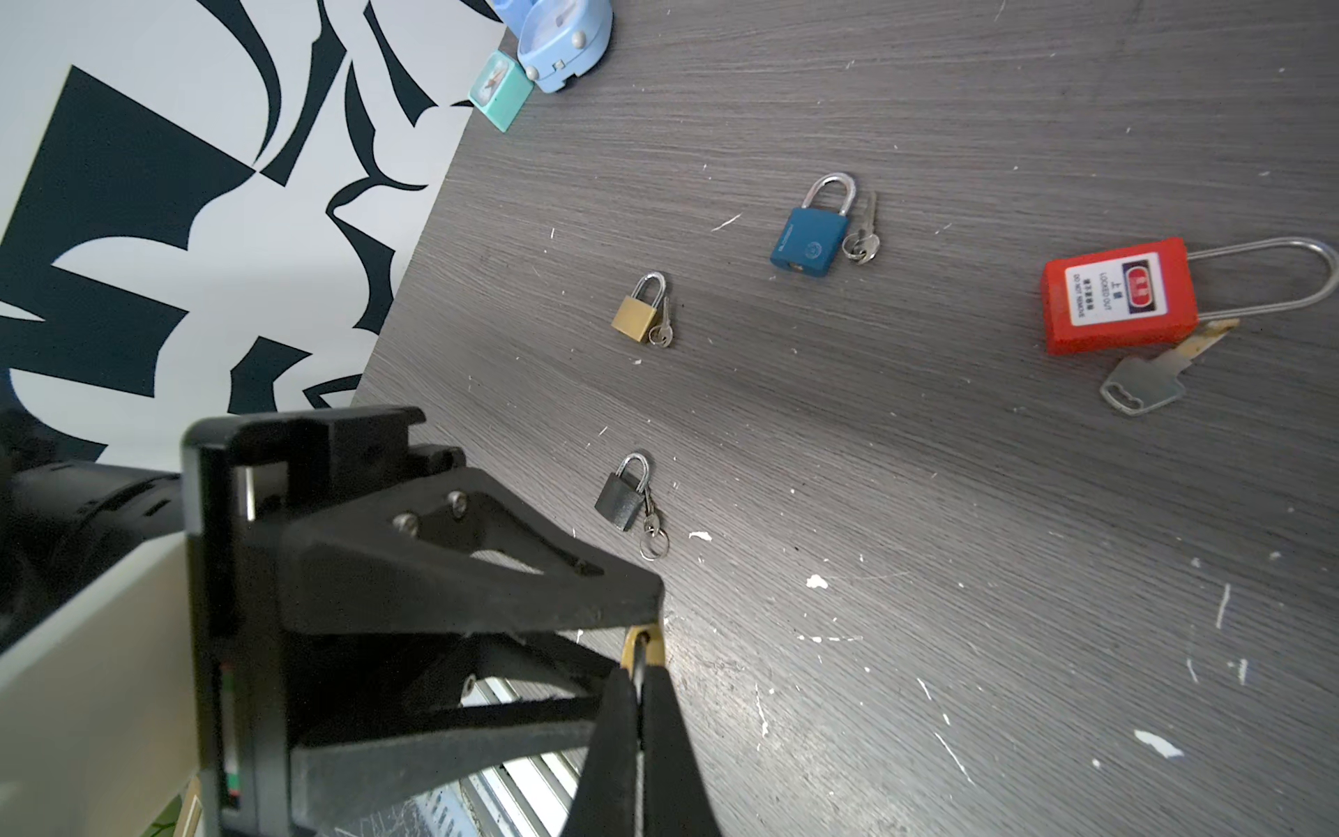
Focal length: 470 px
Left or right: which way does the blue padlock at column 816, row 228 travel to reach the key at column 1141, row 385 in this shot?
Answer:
right
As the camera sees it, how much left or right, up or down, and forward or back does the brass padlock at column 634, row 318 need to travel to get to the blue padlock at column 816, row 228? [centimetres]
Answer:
right 11.6 cm; up 3.9 cm; back 7.1 cm
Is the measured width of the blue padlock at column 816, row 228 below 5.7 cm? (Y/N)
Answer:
Y
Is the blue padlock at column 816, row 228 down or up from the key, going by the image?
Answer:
up
